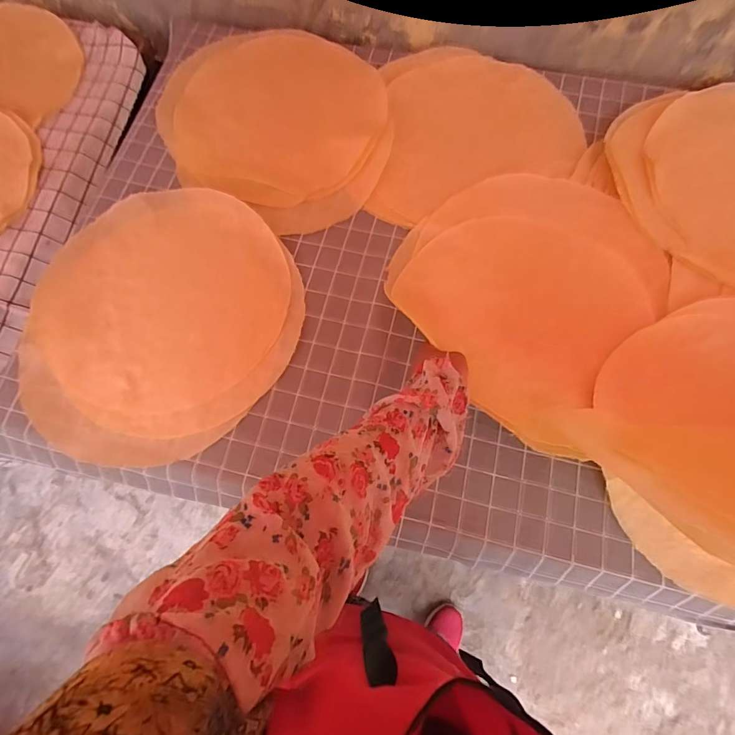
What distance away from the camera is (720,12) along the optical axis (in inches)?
25.96

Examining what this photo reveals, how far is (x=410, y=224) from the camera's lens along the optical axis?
2.134 feet

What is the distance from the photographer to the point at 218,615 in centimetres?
20.5

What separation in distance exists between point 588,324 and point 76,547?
55.50 inches

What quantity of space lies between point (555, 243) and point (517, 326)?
13.8 cm

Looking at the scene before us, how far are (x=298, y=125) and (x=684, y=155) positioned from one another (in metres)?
0.617

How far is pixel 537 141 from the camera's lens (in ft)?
2.200

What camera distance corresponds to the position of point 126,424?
1.856ft

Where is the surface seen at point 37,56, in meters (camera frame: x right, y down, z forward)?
(-0.625, -0.588, 0.794)

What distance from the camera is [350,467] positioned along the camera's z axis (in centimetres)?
32.9

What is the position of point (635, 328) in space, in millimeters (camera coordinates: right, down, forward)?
(364, -53, 571)

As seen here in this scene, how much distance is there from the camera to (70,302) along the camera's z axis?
23.99 inches

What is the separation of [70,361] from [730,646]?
1.597 meters

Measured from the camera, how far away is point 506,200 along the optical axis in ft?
2.081

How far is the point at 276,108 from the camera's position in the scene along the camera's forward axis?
0.703 m

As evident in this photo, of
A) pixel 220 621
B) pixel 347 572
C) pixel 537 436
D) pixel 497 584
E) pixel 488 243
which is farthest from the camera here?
pixel 497 584

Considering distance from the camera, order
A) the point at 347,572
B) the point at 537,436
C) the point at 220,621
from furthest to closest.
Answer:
the point at 537,436 → the point at 347,572 → the point at 220,621

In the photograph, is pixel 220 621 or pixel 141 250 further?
pixel 141 250

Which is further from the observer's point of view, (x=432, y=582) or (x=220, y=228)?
(x=432, y=582)

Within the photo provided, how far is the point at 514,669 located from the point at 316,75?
1.420m

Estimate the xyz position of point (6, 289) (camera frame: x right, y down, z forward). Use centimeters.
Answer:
(-56.5, -12.1, 65.8)

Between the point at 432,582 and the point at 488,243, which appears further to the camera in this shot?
the point at 432,582

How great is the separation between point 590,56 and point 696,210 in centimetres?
35.2
